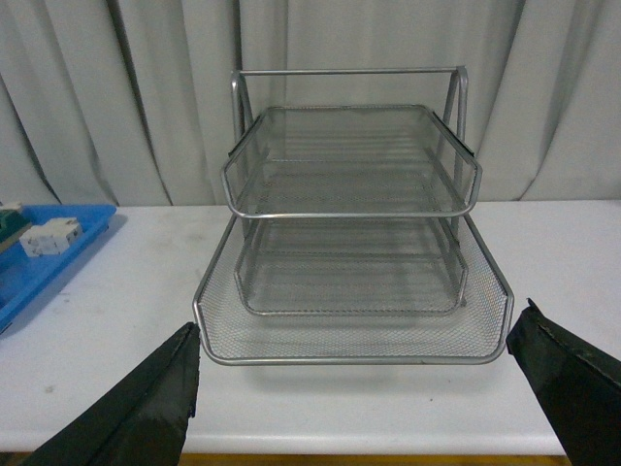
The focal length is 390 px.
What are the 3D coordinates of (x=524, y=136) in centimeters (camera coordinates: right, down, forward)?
(36.1, -17.1, 64.8)

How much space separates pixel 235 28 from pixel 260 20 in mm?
42

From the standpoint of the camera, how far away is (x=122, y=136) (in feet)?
2.222

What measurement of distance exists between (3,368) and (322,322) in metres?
0.364

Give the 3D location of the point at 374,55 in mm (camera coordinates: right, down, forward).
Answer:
(98, -285, 602)

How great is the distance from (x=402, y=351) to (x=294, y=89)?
477 mm

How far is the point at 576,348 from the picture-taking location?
8.0 centimetres

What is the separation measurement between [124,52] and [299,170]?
0.341 meters

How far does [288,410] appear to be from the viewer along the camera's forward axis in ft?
1.230

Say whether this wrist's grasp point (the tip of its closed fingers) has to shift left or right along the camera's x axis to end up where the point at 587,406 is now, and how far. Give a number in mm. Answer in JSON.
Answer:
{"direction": "right", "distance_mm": 48}

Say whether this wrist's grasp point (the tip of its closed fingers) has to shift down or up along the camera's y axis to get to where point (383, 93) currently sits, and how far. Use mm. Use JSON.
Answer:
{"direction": "up", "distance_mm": 258}

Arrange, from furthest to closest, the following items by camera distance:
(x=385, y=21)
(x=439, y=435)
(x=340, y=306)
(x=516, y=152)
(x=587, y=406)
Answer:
(x=516, y=152), (x=385, y=21), (x=340, y=306), (x=439, y=435), (x=587, y=406)

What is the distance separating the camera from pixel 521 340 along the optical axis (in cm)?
9.7

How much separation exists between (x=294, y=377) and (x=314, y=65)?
46.9cm

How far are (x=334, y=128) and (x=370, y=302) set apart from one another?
32.0 centimetres

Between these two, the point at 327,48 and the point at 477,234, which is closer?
the point at 477,234

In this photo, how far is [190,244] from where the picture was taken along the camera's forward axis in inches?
25.20

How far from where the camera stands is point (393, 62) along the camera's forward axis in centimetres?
60.6

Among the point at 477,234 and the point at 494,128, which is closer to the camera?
the point at 477,234

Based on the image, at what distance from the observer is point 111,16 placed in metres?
0.585

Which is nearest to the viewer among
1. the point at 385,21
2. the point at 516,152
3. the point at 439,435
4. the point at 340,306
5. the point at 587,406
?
the point at 587,406

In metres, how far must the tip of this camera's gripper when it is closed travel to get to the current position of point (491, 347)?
0.245

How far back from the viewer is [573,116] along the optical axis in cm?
62.3

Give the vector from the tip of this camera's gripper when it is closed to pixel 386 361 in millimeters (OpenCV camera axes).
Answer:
(51, 74, 200)

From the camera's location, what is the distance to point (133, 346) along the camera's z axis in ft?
1.483

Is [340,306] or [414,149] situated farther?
[414,149]

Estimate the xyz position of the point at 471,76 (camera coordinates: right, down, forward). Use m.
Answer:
(0.255, -0.258, 0.613)
